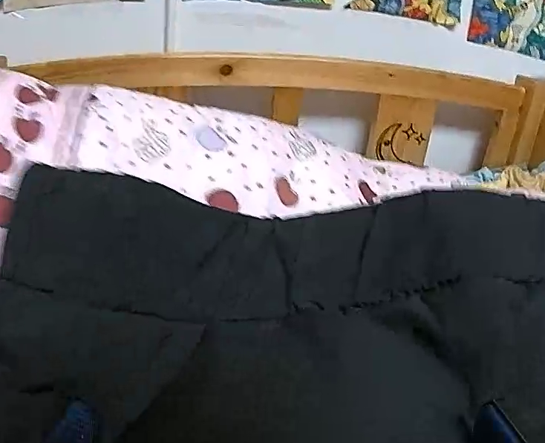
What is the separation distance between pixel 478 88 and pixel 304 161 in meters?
0.63

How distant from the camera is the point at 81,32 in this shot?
26.78 inches

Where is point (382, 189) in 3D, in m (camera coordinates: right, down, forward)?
(0.079, -0.024, 0.325)

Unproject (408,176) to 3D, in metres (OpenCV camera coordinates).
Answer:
(0.105, -0.036, 0.344)

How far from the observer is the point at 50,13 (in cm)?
65.1

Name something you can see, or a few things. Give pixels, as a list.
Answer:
- black padded jacket (366, 288)

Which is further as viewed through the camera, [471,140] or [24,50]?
[471,140]

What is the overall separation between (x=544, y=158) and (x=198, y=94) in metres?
0.67

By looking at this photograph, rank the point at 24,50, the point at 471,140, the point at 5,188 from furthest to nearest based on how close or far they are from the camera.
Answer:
the point at 471,140 → the point at 24,50 → the point at 5,188

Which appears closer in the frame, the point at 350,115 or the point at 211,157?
the point at 211,157

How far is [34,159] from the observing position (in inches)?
8.67

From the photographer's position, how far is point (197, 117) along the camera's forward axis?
29.0cm

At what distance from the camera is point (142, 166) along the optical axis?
255mm

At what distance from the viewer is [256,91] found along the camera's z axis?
2.457ft

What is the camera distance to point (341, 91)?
30.61 inches

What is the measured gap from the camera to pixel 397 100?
2.540 ft

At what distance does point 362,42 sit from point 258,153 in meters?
0.58

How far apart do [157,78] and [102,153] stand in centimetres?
49.3
